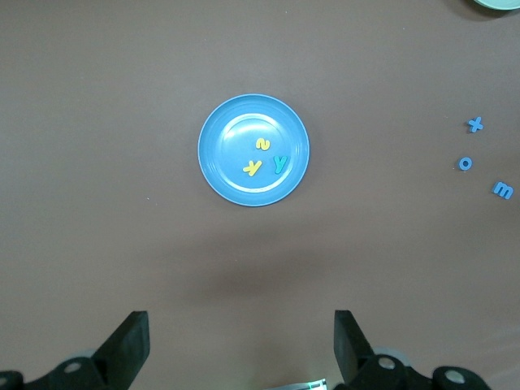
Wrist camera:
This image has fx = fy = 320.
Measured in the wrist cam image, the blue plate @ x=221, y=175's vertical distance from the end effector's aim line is seven centimetres up.
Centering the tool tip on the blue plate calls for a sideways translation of seven centimetres left.
